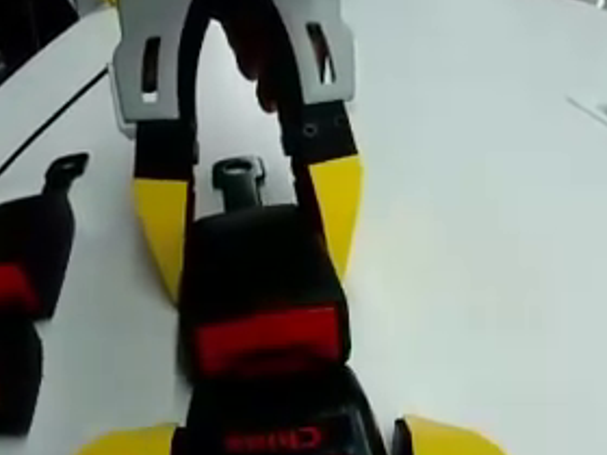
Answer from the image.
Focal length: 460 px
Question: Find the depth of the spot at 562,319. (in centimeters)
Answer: 15.8 centimeters

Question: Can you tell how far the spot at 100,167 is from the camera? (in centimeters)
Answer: 27.4 centimeters

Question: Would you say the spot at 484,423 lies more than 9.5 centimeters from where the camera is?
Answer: yep

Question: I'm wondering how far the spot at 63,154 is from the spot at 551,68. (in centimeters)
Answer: 46.2 centimeters

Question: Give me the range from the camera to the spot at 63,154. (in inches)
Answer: 11.8 inches

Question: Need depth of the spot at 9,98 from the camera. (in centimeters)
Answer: 43.9 centimeters

